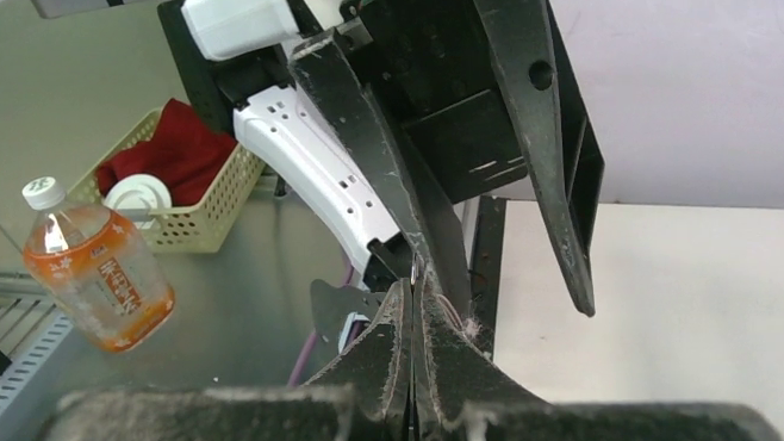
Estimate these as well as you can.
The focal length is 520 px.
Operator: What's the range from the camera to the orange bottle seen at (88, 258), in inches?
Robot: 19.5
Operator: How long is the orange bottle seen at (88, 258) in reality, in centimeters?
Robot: 19.5
